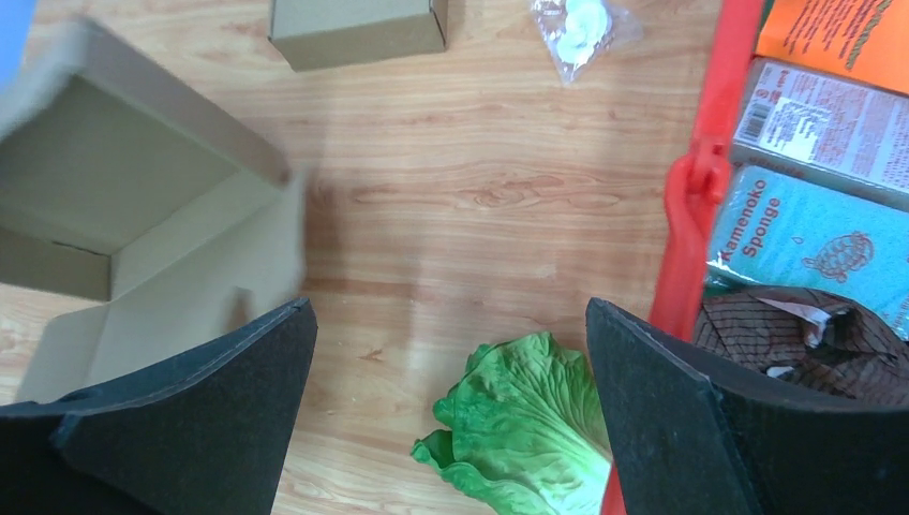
In the camera view, which horizontal direction from the gripper is the small white packet in?
[1] right [2] left
[1] right
Compared with the box near <326, 32>, is the small white packet further right or left in the photo?
[1] left [2] right
[2] right
